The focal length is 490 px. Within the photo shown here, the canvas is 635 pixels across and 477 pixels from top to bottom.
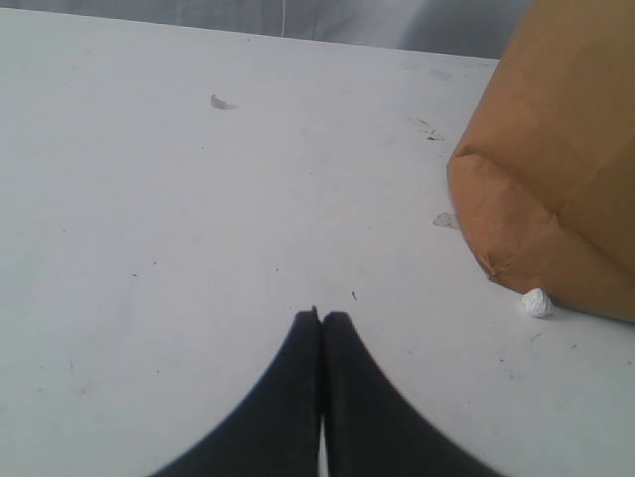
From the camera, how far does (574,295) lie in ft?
1.130

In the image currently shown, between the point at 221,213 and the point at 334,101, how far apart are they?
23.7cm

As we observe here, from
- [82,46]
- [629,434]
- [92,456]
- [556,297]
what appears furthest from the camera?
[82,46]

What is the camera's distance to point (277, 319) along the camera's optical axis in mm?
299

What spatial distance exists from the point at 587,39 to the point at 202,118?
330mm

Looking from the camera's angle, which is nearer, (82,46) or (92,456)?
(92,456)

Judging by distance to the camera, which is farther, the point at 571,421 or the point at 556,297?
the point at 556,297

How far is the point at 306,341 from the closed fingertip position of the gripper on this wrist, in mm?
23

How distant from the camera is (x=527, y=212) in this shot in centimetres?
34.7

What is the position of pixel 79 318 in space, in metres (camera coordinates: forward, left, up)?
(0.278, 0.133, -0.057)

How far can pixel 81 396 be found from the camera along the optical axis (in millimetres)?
243

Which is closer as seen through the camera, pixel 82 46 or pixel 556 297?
pixel 556 297

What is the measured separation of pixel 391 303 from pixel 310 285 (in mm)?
55

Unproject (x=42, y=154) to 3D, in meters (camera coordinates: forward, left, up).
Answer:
(0.390, 0.217, 0.049)

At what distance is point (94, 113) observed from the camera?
0.449 meters

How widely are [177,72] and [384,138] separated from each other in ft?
0.790

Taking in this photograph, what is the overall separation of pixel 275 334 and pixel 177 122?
254 millimetres

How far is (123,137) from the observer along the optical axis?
0.426 metres

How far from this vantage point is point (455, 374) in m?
0.289

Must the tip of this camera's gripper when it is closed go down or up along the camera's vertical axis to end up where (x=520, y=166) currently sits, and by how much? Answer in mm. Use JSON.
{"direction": "up", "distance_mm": 64}

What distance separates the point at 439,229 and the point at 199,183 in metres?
0.196

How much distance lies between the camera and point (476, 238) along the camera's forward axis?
0.373 metres

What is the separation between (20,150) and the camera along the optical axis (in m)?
0.389

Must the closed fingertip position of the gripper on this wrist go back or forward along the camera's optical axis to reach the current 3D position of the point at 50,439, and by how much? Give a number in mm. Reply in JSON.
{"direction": "forward", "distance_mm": 106}

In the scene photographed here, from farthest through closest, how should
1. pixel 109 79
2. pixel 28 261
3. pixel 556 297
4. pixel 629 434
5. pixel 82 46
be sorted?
pixel 82 46 > pixel 109 79 > pixel 556 297 > pixel 28 261 > pixel 629 434

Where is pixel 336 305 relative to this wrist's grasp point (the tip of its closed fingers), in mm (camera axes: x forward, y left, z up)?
(195, -12, -26)

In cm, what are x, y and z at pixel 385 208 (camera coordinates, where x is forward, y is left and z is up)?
(40.7, -5.8, 0.7)
